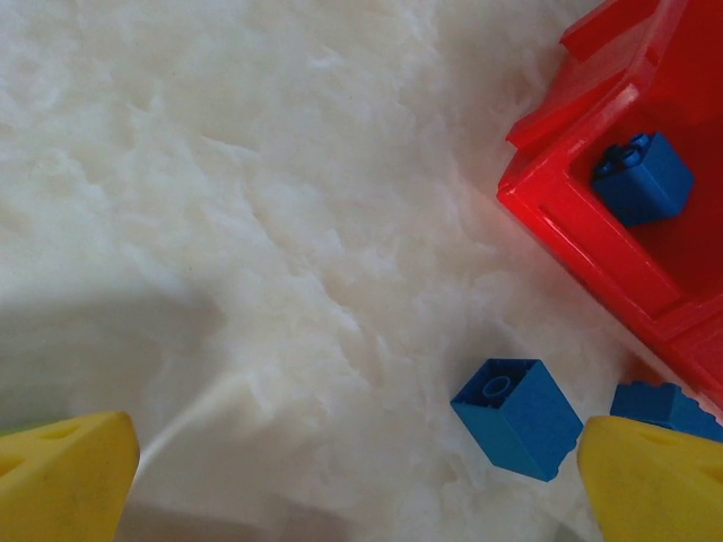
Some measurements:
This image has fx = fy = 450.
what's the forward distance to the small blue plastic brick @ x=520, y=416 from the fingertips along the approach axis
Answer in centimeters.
6.5
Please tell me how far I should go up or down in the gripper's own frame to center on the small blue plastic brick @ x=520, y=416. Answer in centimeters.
down by 5.6
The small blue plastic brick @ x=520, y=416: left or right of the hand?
right
